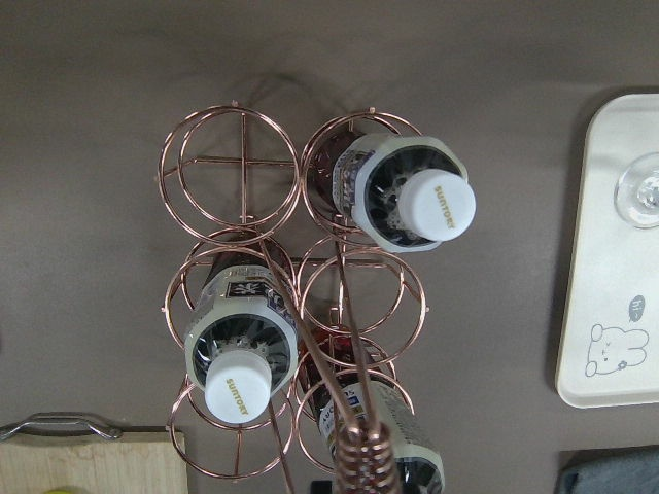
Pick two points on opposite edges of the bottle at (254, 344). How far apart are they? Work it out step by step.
Real size ~ 6.4 cm
Endpoints: (192, 320), (296, 361)
Size in the image = sqrt((296 - 192)**2 + (361 - 320)**2) = 112 px
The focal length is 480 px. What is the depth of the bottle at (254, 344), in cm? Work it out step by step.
Distance = focal length * real size / size in the image = 480 * 6.4 / 112 = 27.4 cm
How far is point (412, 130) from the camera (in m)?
0.403
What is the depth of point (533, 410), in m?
0.497
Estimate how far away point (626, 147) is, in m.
0.419
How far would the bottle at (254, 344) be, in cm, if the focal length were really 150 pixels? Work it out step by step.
Distance = focal length * real size / size in the image = 150 * 6.4 / 112 = 8.6 cm
